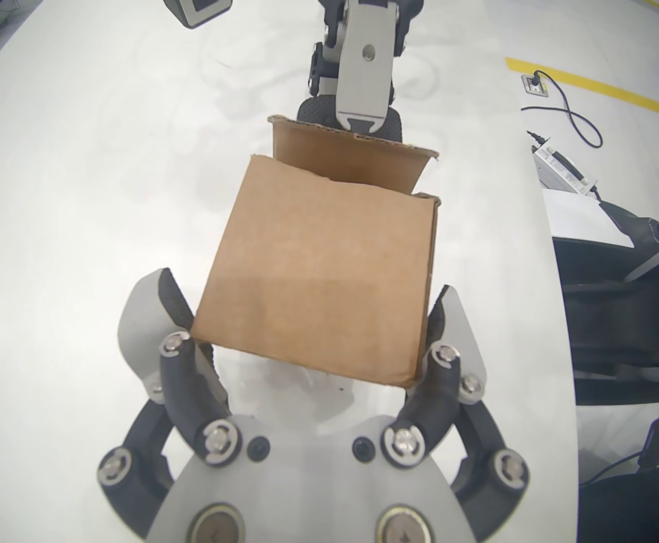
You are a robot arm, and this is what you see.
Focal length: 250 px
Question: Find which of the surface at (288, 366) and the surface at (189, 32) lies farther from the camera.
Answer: surface at (189, 32)

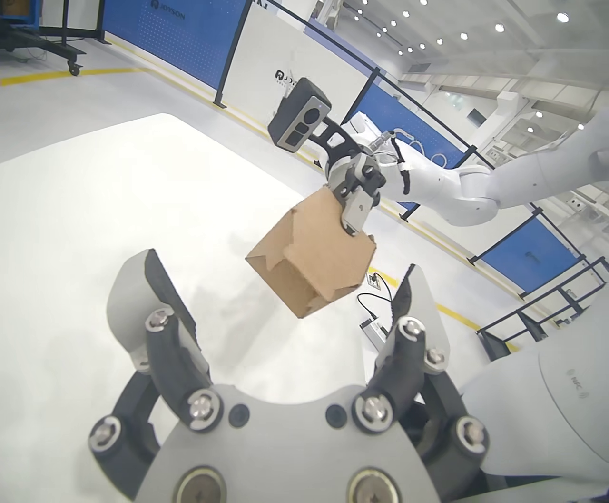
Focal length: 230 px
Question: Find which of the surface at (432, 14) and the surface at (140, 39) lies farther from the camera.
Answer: surface at (432, 14)

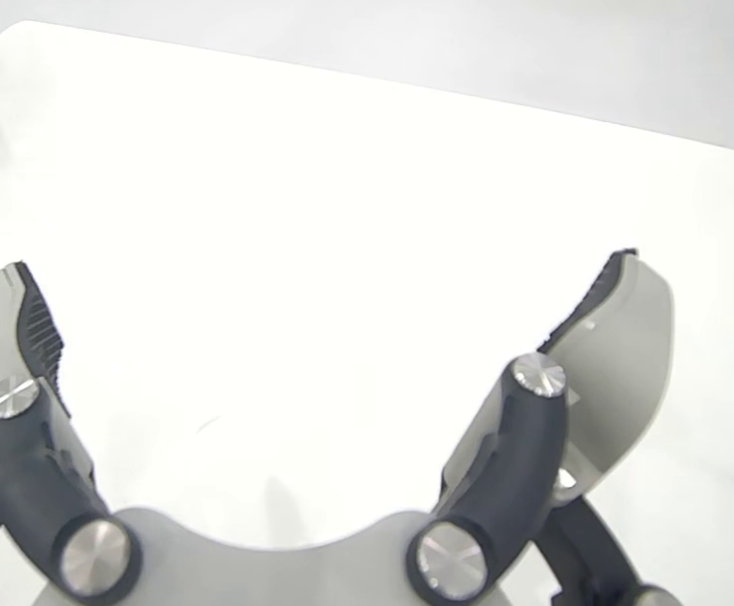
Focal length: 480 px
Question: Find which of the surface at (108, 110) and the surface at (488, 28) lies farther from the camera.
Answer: surface at (488, 28)

